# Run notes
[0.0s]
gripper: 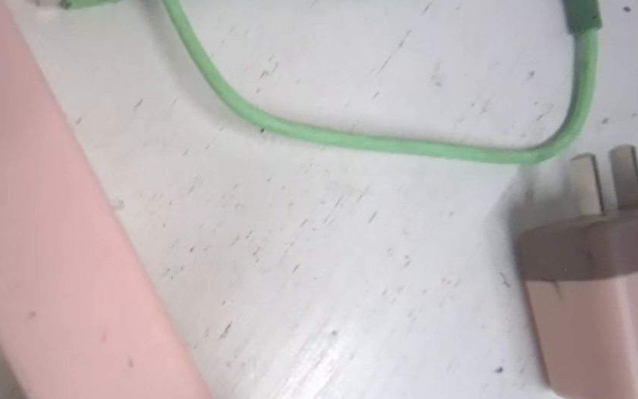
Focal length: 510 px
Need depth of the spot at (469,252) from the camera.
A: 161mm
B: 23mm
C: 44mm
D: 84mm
A: 161mm
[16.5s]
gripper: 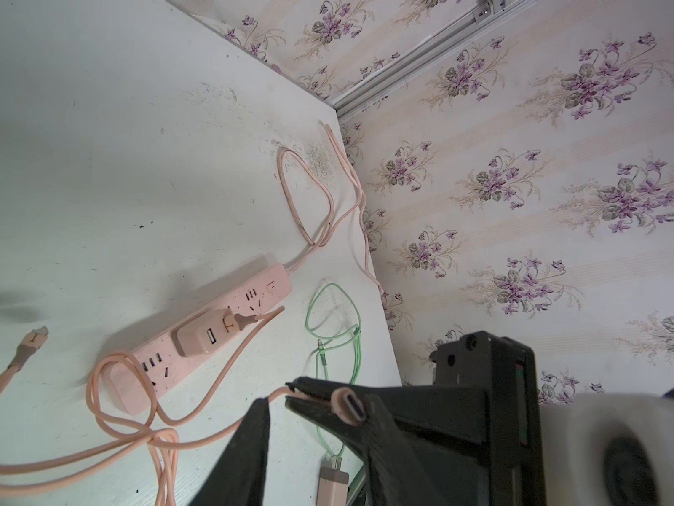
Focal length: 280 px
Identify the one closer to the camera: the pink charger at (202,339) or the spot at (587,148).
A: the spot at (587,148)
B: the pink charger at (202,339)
B: the pink charger at (202,339)
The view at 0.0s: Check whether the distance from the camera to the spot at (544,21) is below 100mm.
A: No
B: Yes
A: No
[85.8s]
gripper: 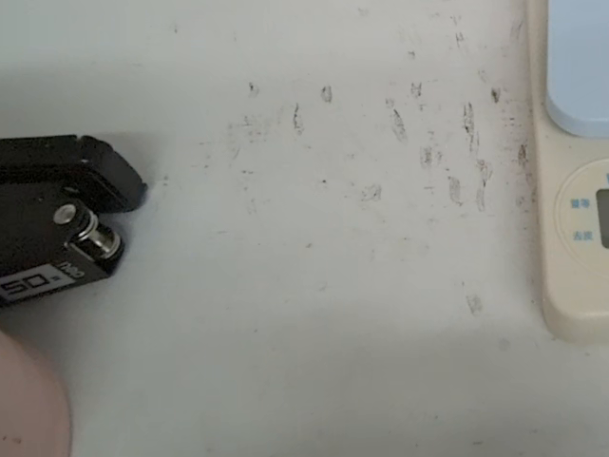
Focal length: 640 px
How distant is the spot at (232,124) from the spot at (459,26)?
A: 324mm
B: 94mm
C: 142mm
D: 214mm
B: 94mm
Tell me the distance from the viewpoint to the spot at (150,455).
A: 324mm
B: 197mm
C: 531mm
B: 197mm
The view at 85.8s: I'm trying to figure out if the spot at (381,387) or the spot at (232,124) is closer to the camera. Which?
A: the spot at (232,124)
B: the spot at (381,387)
B: the spot at (381,387)
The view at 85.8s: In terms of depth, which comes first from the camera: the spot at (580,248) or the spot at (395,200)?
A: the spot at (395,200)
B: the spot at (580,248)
B: the spot at (580,248)
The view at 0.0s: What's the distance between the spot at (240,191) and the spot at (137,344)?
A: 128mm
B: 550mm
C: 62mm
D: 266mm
C: 62mm
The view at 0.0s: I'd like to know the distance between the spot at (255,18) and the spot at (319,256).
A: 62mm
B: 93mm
A: 62mm
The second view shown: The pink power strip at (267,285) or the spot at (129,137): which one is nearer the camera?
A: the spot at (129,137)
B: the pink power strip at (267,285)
A: the spot at (129,137)
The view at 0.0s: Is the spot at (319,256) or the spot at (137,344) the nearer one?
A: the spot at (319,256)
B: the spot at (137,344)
B: the spot at (137,344)
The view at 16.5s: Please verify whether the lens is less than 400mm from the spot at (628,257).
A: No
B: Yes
A: No
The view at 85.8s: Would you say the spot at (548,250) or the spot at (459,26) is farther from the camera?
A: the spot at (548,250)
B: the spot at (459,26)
B: the spot at (459,26)
